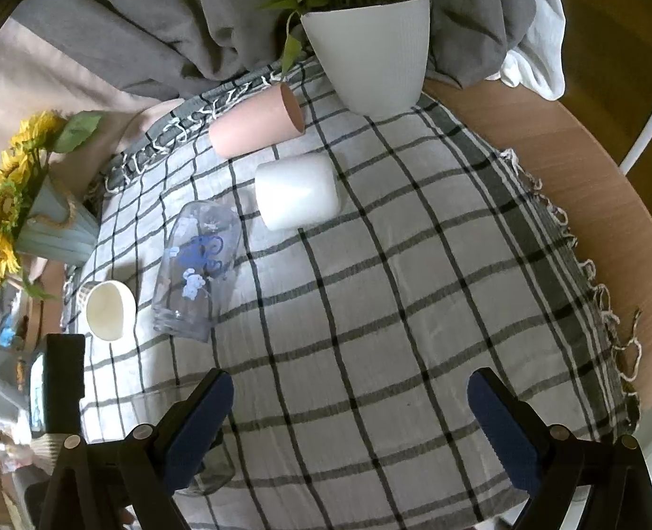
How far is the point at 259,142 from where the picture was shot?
0.328 metres

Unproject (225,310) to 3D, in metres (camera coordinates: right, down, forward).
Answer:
(-0.098, 0.043, 0.270)

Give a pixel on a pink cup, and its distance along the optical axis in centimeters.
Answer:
(258, 121), 30.2 centimeters

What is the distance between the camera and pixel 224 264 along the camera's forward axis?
0.249 m

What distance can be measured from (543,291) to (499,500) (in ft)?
0.590

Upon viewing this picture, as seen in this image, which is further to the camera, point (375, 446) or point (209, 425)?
point (375, 446)

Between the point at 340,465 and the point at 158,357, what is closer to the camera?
the point at 340,465

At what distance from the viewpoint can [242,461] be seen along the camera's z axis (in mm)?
207

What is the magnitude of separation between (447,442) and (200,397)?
0.183 meters

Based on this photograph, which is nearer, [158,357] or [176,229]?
[176,229]

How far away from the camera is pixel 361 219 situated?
26.9 centimetres

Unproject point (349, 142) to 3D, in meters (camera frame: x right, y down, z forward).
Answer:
(0.025, -0.142, 0.315)

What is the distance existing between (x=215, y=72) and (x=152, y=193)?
0.722ft

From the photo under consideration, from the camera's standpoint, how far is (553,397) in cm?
15.9

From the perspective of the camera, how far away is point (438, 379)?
19.6 cm

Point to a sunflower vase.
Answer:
(38, 218)

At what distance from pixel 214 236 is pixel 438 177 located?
0.715ft

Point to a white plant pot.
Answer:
(373, 48)

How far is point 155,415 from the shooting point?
246 mm

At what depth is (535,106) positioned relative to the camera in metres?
0.284
